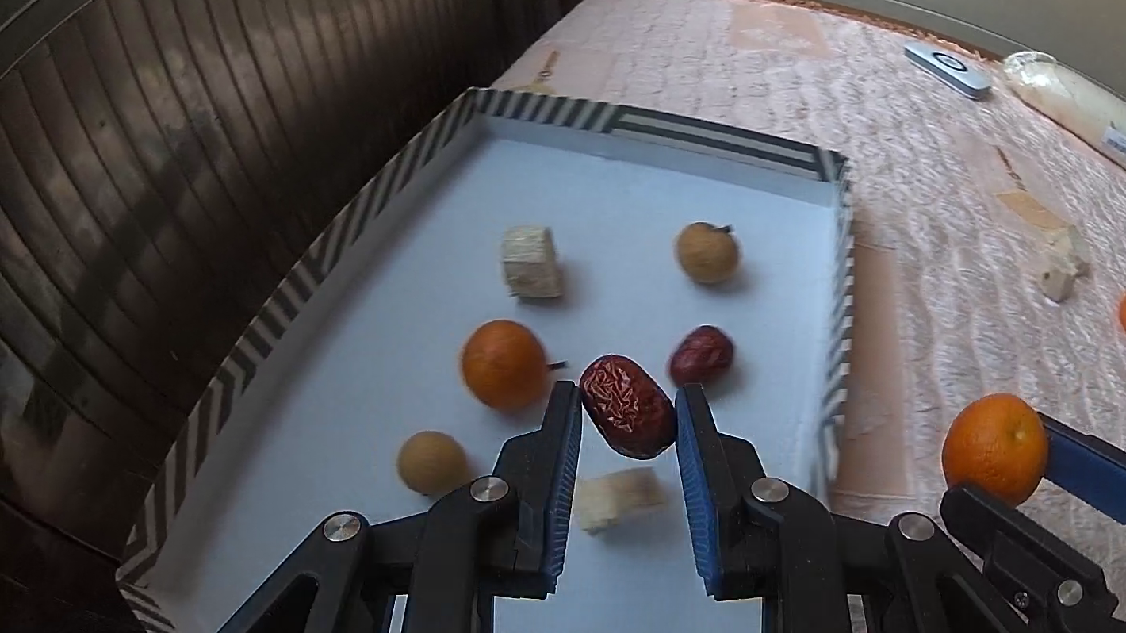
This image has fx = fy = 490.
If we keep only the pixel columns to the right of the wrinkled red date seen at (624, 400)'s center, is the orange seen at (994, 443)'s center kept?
Yes
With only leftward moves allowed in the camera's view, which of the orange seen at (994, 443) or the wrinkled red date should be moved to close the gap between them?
The orange
